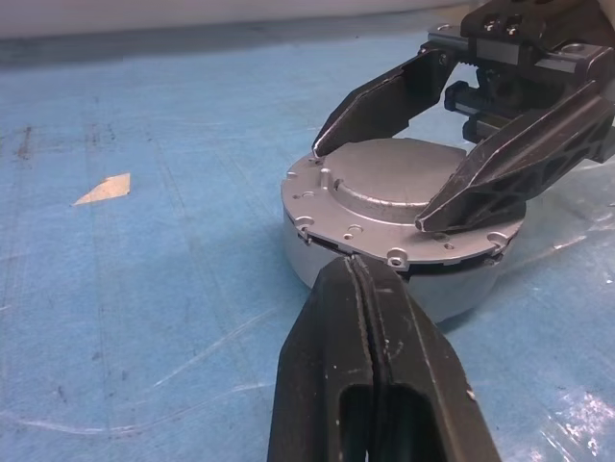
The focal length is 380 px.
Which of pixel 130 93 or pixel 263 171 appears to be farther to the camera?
pixel 130 93

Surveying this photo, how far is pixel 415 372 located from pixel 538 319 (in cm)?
13.0

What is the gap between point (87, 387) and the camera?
0.127 m

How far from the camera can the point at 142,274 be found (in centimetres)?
16.9

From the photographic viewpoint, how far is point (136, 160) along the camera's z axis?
24.8 cm

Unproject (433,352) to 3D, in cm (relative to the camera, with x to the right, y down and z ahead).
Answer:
(2.2, 2.0, 6.5)

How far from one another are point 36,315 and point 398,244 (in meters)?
0.143

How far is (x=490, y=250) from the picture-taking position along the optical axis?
4.89 inches

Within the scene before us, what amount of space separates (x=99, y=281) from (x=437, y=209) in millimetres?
142

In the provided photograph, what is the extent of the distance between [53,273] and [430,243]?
0.526ft

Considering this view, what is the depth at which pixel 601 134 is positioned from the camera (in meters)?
0.125

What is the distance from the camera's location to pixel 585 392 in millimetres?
136

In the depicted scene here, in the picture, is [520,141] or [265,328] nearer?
[520,141]

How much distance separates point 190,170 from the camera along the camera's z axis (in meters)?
0.240

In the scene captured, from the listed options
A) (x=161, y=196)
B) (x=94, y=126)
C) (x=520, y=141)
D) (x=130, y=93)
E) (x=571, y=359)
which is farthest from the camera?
(x=130, y=93)

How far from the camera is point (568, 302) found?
169mm

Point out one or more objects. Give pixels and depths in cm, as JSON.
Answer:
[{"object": "motor housing", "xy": [317, 256], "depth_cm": 13.4}]

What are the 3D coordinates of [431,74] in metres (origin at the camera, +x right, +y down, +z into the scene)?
(0.056, -0.073, 0.172)
